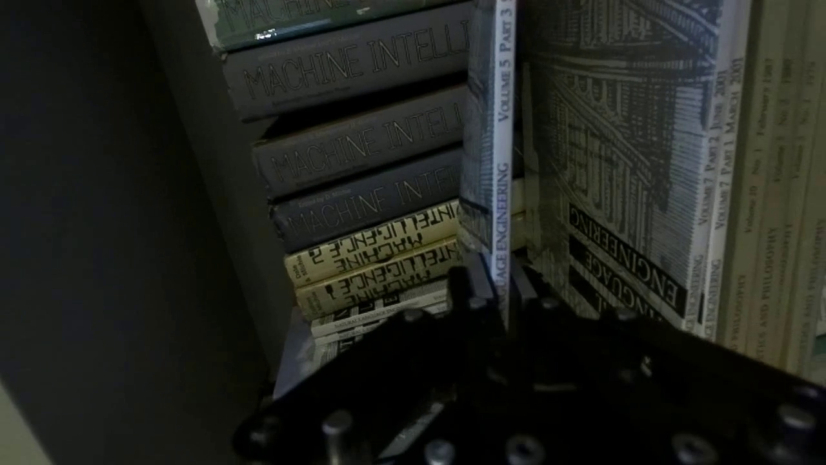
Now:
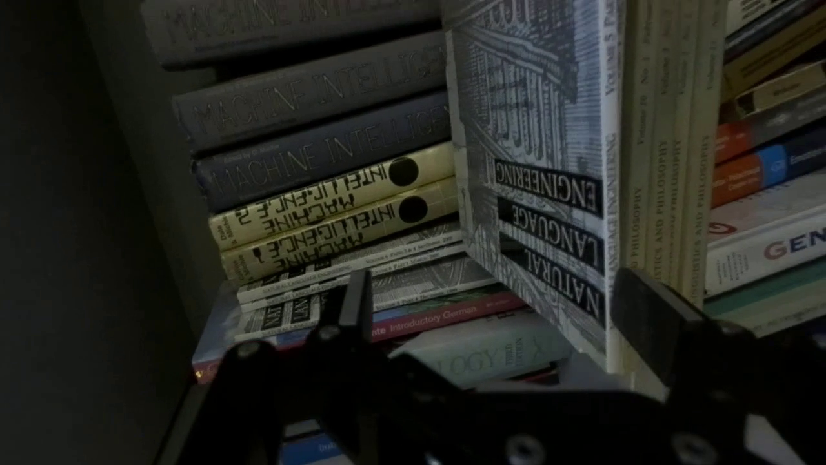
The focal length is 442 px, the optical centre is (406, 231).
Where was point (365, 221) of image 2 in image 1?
[433, 259]
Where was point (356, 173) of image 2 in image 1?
[424, 212]
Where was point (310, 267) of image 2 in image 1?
[378, 302]
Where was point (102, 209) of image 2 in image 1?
[185, 242]
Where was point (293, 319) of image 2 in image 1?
hidden
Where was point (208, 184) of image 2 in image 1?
[284, 227]
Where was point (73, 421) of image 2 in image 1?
[171, 448]
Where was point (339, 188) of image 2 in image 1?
[408, 228]
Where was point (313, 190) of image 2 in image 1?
[383, 230]
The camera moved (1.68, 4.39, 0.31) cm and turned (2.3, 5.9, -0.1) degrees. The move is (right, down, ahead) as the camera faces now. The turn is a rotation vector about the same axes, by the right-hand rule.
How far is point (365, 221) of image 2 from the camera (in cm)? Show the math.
Same point in image 1: (433, 259)
Lens distortion: small
Corrected for the turn = (433, 259) rotated by (-2.3, -5.9, 0.1) degrees = (387, 277)
Shift in y = 277 - 221 = 56 px
Pixels from centre = 277 - 231 = 46 px
Depth = (focal length · move down - pixels from centre · move ahead) / shift = (442 · 4.39 - 46 · 0.31) / 56 = (1940.38 - 14.26) / 56 = 1926.12 / 56 = 34.4 cm
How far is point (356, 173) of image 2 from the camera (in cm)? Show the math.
Same point in image 1: (424, 212)
Lens distortion: small
Corrected for the turn = (424, 212) rotated by (-2.3, -5.9, 0.1) degrees = (378, 230)
Shift in y = 230 - 173 = 57 px
Pixels from centre = 230 - 231 = -1 px
Depth = (focal length · move down - pixels from centre · move ahead) / shift = (442 · 4.39 - (-1) · 0.31) / 57 = (1940.38 - (-0.31)) / 57 = 1940.69 / 57 = 34.0 cm
